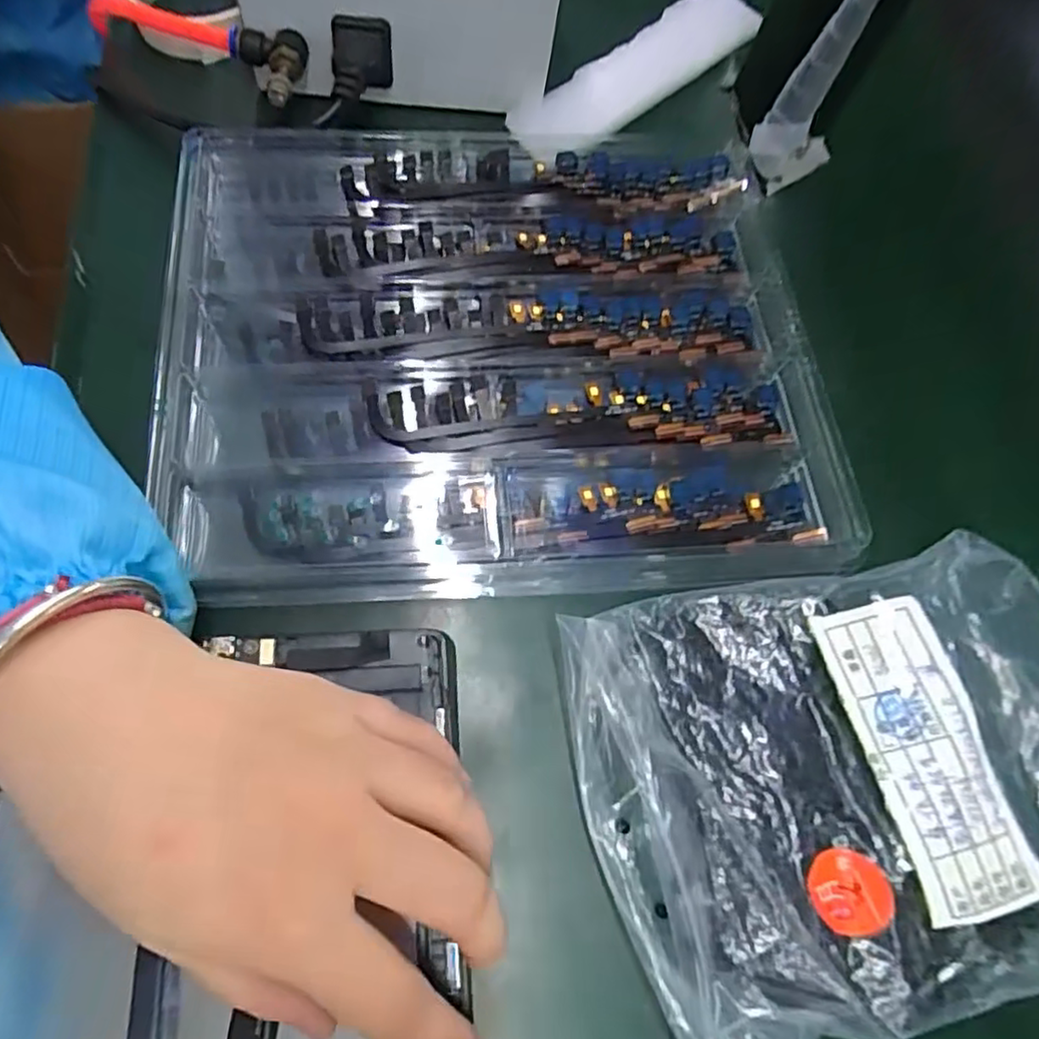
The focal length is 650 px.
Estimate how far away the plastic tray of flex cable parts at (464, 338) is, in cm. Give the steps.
Edges: (147, 460), (840, 437)
Real span ≈ 29.4 cm
Span in pixels = √((840 − 147)² + (460 − 437)²) = 693 px
Distance from the camera = focal length × real span / span in pixels = 650 × 29.4 / 693 = 27.6 cm
